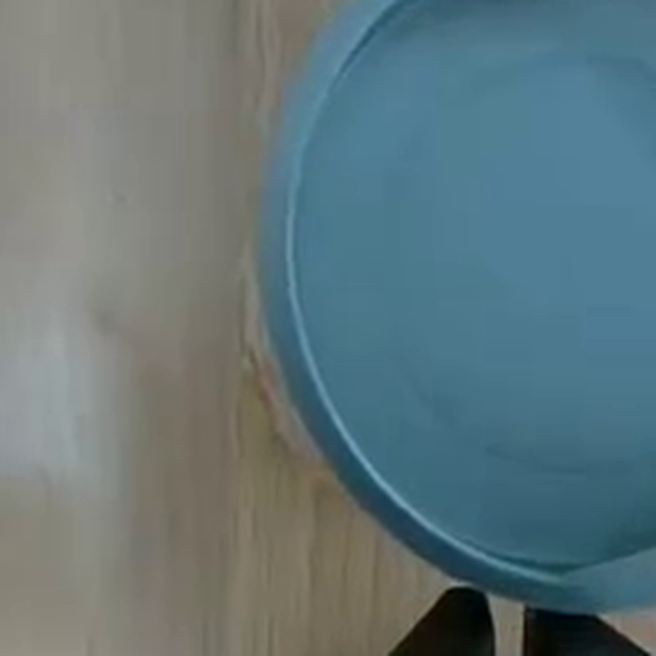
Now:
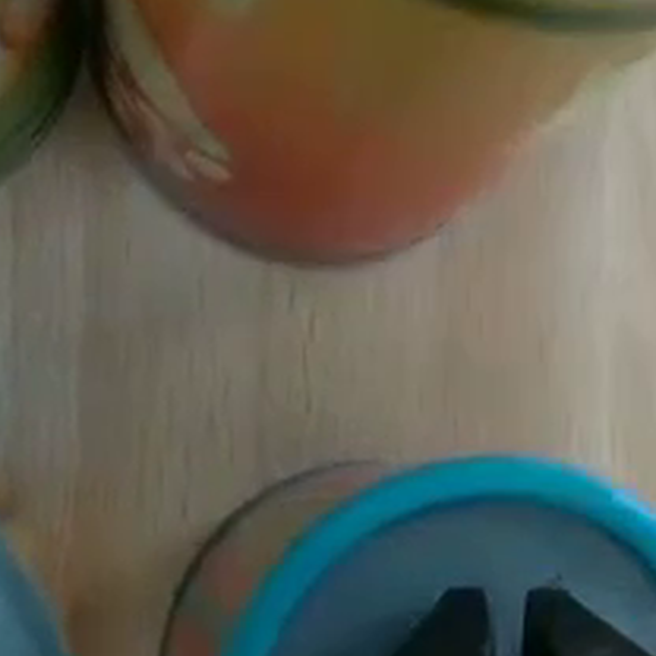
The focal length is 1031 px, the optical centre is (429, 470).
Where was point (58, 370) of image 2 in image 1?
hidden
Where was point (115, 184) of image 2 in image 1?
out of view
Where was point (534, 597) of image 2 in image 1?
on the gripper
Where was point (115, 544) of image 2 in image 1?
out of view
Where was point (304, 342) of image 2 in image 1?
out of view
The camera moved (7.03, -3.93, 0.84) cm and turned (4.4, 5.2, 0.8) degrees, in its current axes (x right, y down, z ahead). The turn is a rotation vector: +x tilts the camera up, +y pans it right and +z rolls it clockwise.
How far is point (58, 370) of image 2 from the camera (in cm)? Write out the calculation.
Match in image 1: hidden, so can't triangulate
Depth by eye ≈ 14.9 cm
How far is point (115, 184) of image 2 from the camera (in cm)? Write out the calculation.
Match in image 1: out of view, so can't triangulate
Depth by eye ≈ 15.2 cm
